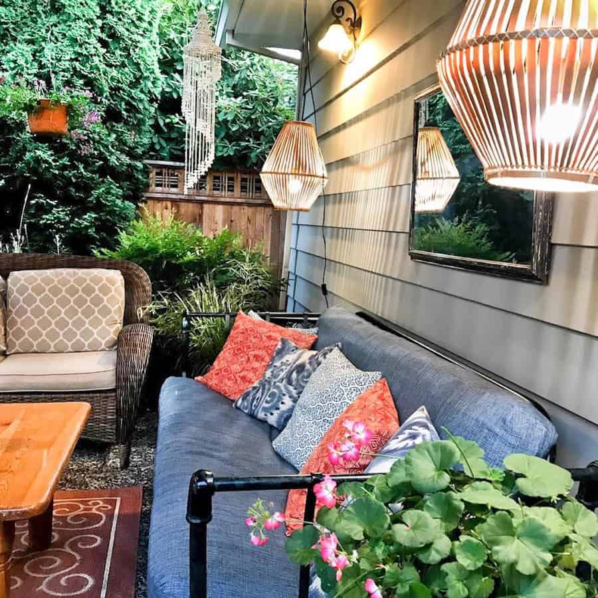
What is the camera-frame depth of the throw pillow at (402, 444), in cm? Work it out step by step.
Edge pixels: (364, 471), (435, 428)
Physical size parallel to the image plane ≈ 18.6 cm
Size in the image = sqrt((435 - 364)^2 + (471 - 428)^2) = 83 px
Focal length ≈ 610 px
Depth = focal length * physical size / size in the image = 610 * 18.6 / 83 = 136.7 cm
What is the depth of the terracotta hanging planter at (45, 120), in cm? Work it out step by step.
Edge pixels: (27, 118), (68, 118)
Physical size parallel to the image plane ≈ 30.6 cm
Size in the image = 68 - 27 = 41 px
Depth = focal length * physical size / size in the image = 610 * 30.6 / 41 = 455.3 cm
